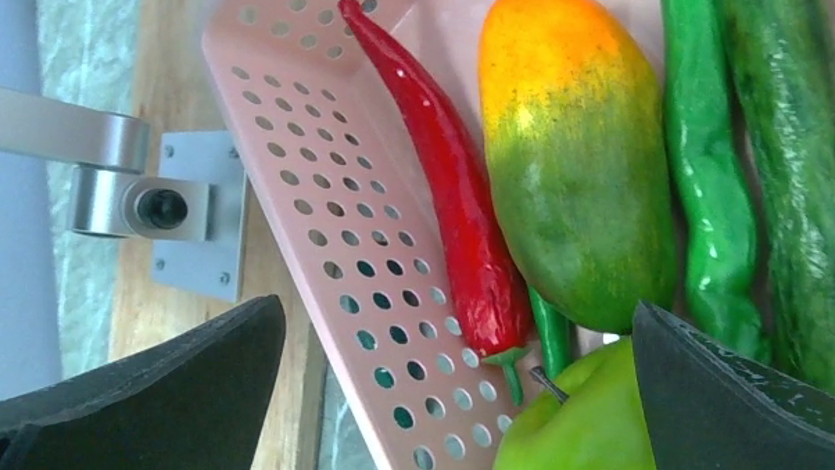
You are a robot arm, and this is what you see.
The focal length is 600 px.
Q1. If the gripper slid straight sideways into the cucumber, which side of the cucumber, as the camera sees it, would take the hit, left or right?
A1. left

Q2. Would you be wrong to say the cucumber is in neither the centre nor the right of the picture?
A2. yes

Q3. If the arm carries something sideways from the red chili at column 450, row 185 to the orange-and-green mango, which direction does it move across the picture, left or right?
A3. right

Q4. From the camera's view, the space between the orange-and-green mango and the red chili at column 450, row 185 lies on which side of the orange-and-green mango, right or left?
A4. left

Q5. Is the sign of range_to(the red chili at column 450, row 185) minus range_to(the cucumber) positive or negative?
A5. positive

